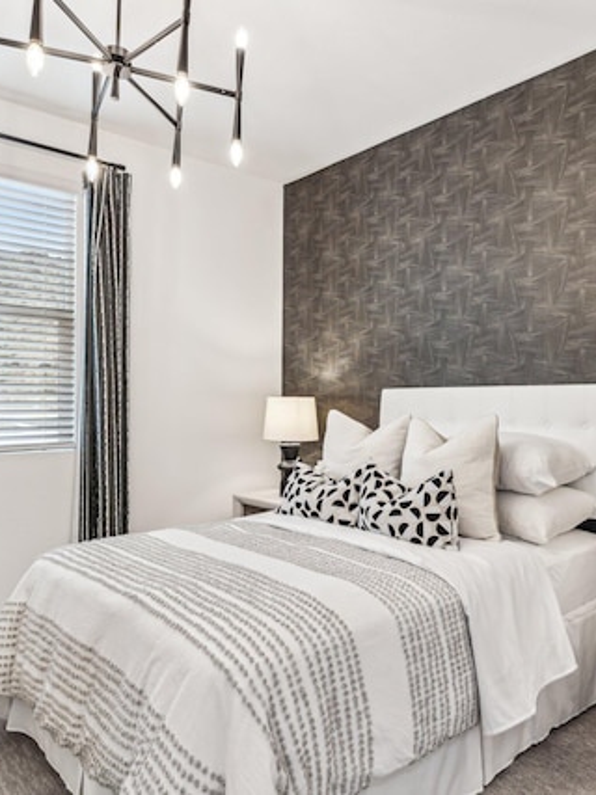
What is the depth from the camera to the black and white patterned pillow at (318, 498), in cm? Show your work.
Opposite edges: (281, 492), (357, 507)
True span across the line of sight ≈ 31.6 cm
Span in the image = √((357 − 281)² + (507 − 492)²) = 77 px
Focal length ≈ 660 px
Distance from the camera = focal length × true span / span in the image = 660 × 31.6 / 77 = 270.9 cm
